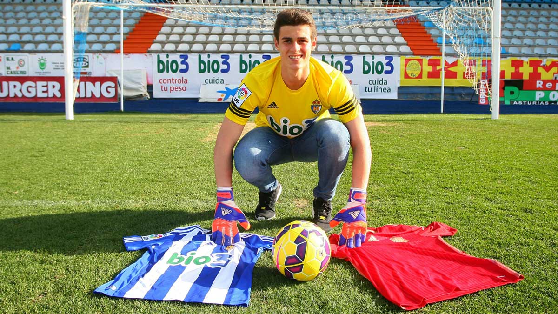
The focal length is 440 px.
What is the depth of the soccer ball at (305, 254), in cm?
223.0
